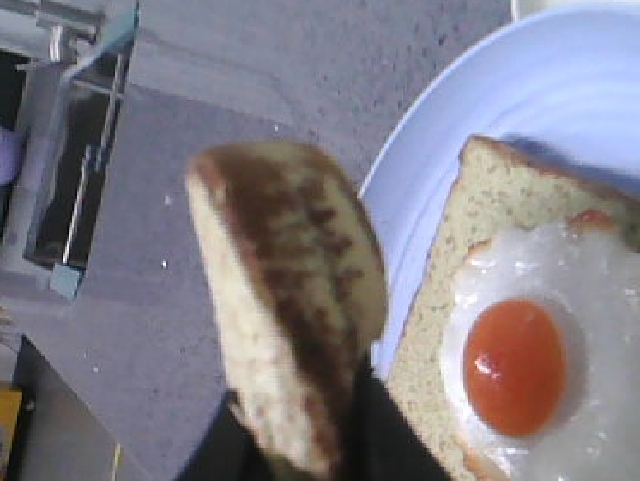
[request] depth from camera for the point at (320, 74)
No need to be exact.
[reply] Somewhere near 46 cm.
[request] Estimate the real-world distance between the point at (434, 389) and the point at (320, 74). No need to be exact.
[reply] 24 cm or so.
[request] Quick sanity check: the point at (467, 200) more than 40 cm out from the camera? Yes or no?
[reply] no
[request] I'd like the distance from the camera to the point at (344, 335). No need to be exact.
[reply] 10 cm, roughly.
